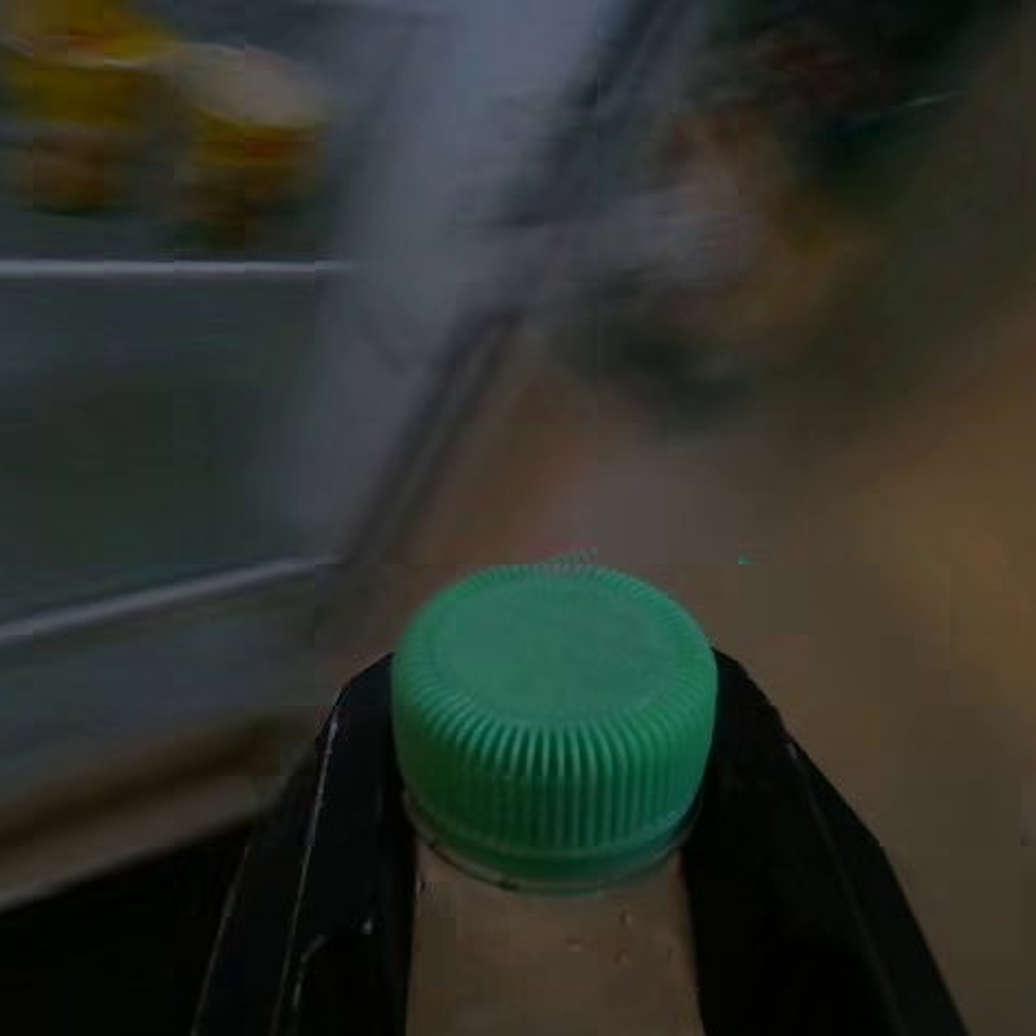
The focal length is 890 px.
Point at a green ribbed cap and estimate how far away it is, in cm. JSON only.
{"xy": [552, 684], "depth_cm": 7.5}
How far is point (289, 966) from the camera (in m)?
0.064
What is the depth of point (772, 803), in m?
0.076
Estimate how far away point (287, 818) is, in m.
0.076
